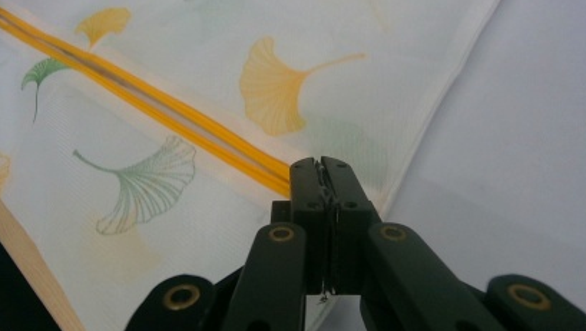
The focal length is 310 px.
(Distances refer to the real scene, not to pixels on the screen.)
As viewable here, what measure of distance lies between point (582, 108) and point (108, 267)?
194 millimetres

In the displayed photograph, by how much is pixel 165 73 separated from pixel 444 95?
0.15 metres

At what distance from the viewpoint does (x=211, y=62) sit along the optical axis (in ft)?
0.56

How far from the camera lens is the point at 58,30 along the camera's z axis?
0.22m

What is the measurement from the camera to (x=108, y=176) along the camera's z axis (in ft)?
0.52

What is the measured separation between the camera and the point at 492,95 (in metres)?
0.12

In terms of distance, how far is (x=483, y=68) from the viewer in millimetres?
130

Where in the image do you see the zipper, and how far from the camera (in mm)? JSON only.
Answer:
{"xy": [154, 102], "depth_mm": 172}

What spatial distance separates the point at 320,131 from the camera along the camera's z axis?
123 millimetres

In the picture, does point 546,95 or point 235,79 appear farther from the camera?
point 235,79

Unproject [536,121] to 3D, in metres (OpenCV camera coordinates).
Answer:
(0.092, -0.017, 0.117)

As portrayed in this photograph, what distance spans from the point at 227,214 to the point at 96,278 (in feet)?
0.20

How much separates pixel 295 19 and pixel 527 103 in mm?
113

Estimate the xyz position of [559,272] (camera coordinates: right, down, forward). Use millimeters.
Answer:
(83, 34, 97)

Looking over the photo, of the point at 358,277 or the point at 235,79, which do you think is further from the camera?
the point at 235,79

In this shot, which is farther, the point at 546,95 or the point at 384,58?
the point at 384,58

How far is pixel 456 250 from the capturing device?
0.349 feet

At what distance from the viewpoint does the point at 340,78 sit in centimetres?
13.9
